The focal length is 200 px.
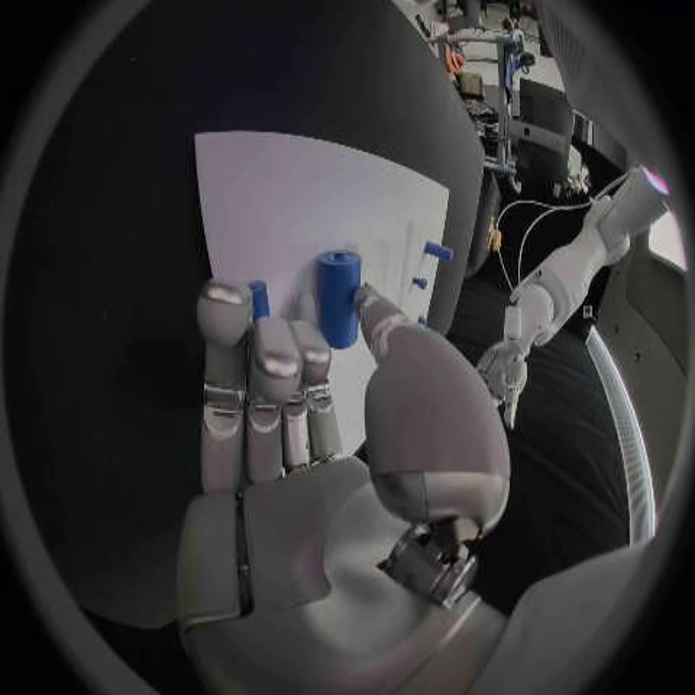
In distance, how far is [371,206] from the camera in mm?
164

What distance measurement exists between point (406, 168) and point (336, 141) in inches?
4.15

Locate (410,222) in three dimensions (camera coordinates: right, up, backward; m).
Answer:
(0.087, 0.126, -0.218)

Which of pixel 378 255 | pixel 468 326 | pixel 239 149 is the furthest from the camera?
pixel 468 326

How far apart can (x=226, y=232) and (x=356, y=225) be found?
110 mm

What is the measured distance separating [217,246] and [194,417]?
0.324ft

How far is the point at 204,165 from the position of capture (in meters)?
0.069

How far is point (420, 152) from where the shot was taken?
7.52 inches

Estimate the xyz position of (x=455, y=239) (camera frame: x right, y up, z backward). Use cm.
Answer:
(27.8, 21.0, -40.4)

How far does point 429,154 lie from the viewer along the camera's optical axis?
20.5 centimetres

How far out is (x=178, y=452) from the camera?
0.366 feet

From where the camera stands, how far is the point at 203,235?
85 mm

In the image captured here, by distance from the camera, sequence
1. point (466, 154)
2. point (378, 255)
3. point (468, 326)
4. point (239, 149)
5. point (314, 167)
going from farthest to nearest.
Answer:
point (468, 326), point (466, 154), point (378, 255), point (314, 167), point (239, 149)

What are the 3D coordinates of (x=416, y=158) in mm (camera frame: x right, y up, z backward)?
(92, 187, -189)

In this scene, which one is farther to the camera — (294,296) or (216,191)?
(294,296)

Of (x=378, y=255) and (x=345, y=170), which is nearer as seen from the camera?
(x=345, y=170)

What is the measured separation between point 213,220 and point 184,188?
2.2 centimetres

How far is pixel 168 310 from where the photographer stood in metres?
0.085

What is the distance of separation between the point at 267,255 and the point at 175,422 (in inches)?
4.53

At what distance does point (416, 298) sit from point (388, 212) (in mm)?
154

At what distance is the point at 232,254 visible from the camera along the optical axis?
99mm

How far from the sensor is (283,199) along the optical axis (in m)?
0.108

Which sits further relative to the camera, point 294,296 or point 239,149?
point 294,296
